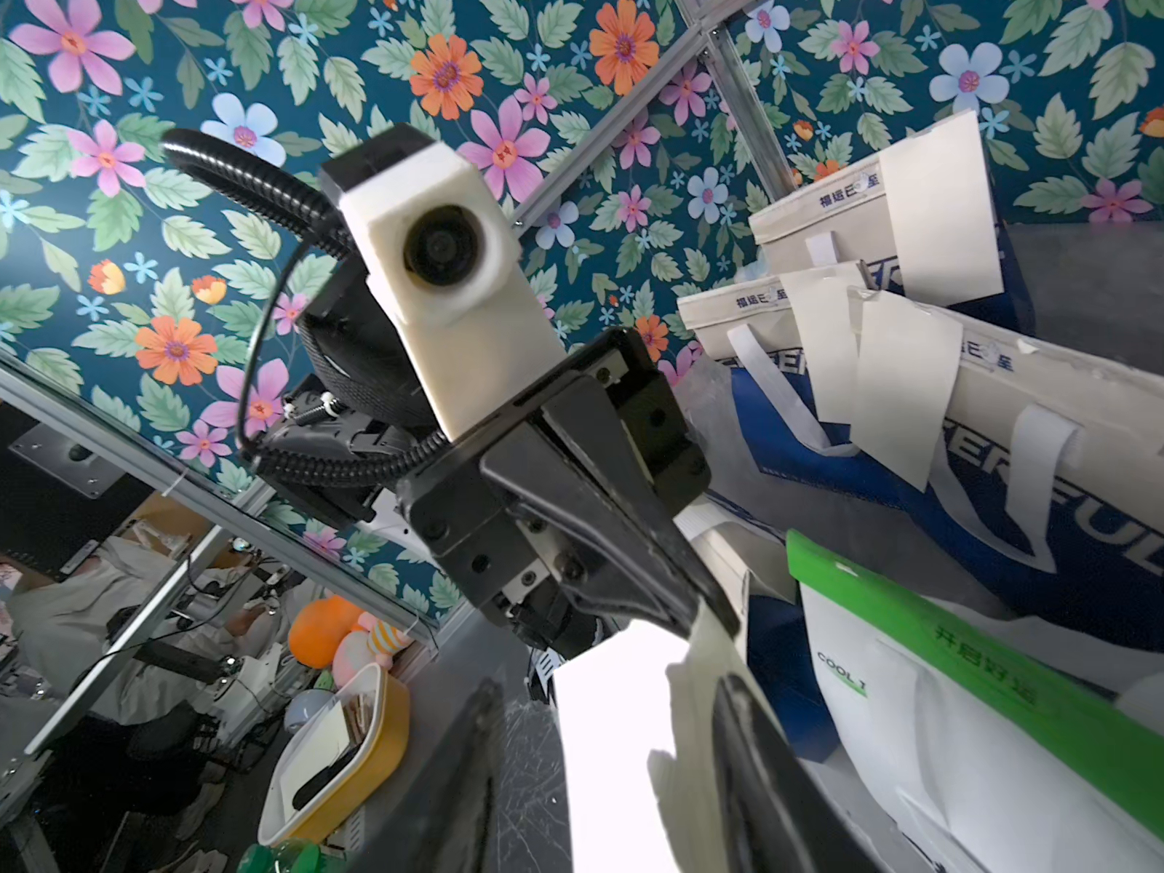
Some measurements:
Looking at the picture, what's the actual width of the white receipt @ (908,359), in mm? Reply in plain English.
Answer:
65 millimeters, roughly.
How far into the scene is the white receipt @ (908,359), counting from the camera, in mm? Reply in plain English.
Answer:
Around 328 millimeters.
